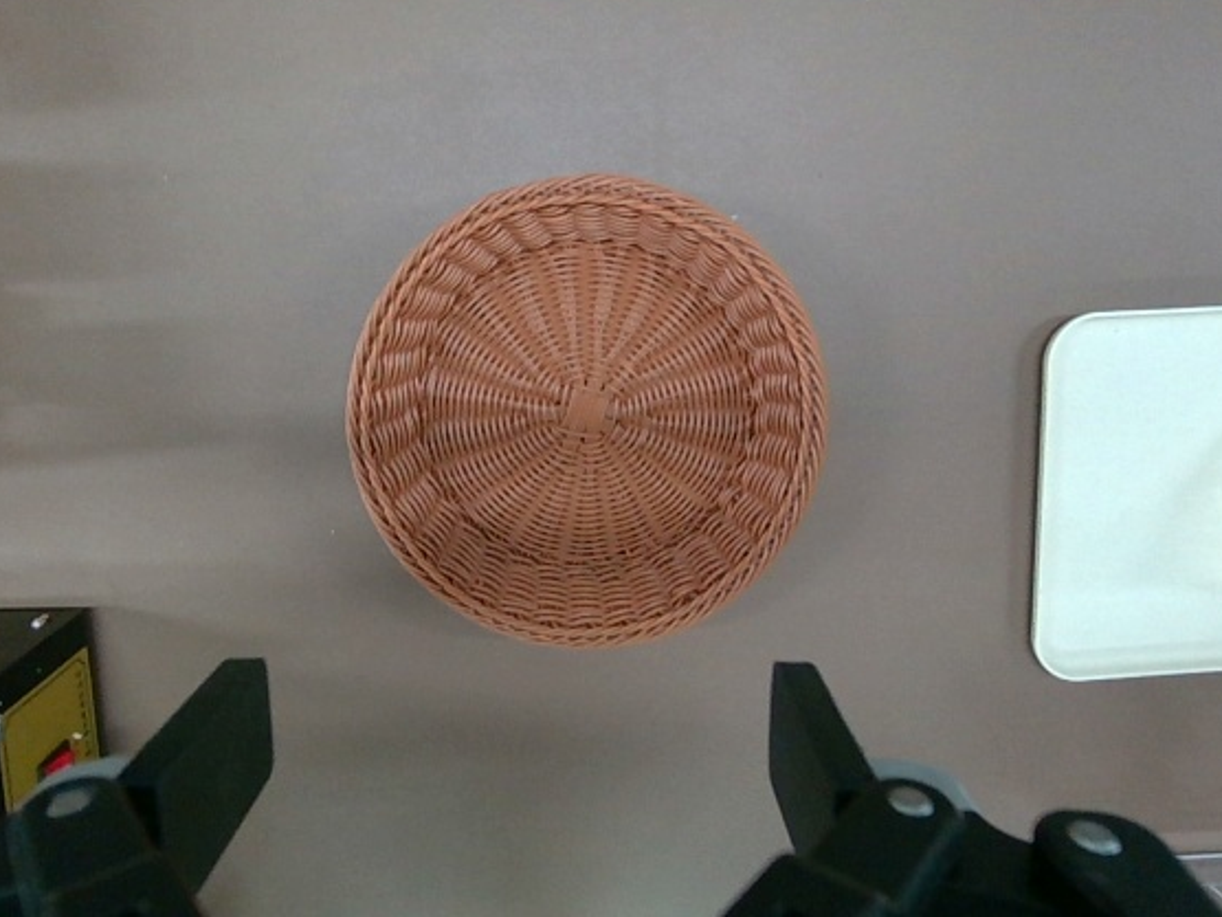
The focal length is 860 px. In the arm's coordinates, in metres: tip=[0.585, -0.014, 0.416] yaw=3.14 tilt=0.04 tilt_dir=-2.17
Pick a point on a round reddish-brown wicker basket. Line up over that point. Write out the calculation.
Round reddish-brown wicker basket: at (587, 416)
Spot straight below the gripper: (554, 400)
Error right in the picture: about 0.022 m
Error up in the picture: about -0.012 m
Picture right, in the arm's axes = (cos(yaw), sin(yaw)) = (cos(3.14), sin(3.14)) = (-1.000, 0.002)
Picture up, in the arm's axes = (-sin(yaw), cos(yaw)) = (-0.002, -1.000)
Move = error right * picture right + error up * picture up = 0.022 * (-1.000, 0.002) + (-0.012) * (-0.002, -1.000) = (-0.022, 0.012) m
Target = tip + move = (0.585, -0.014) + (-0.022, 0.012) = (0.563, -0.002) m
Length of the move = sqrt((-0.022)^2 + 0.012^2) = 0.025 m
Lined up before the move (within 0.02 m)? 0.025 >= 0.02, so no
